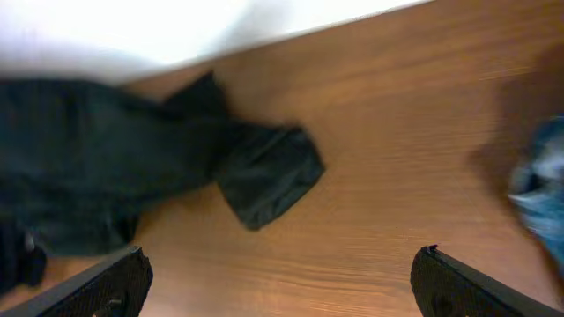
Input: Which way is the black cloth @ (107, 151), left or right of the gripper jaws?
Output: It's left for the black cloth @ (107, 151).
Input: what's the forward distance to the black cloth @ (107, 151) from the fingertips along the gripper's axis
[cm] Roughly is fine.
Output: 29 cm forward.
